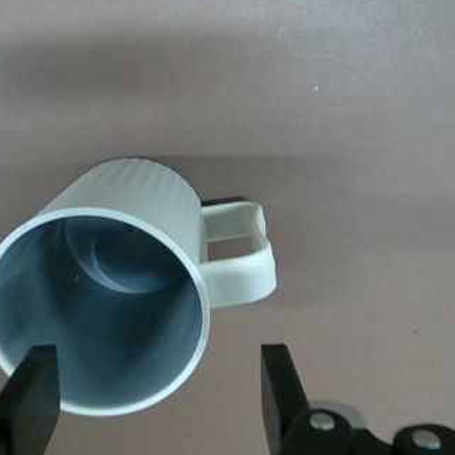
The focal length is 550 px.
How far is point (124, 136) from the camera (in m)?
0.28
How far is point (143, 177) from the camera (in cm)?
24.7
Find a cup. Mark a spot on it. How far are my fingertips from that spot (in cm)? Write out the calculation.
Where the fingertips would meet: pixel (159, 367), depth ~ 16.4 cm
Cup: pixel (109, 278), depth ~ 29.1 cm
Ahead = object depth - fingertip depth = 29.1 - 16.4 = 12.7 cm
Right of the fingertips ~ -3.5 cm
Down from the fingertips ~ -0.1 cm
Straight-line distance = sqrt(ahead**2 + right**2 + down**2) = sqrt(12.7**2 + (-3.5)**2 + (-0.1)**2) = 13.2 cm
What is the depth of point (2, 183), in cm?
29.1
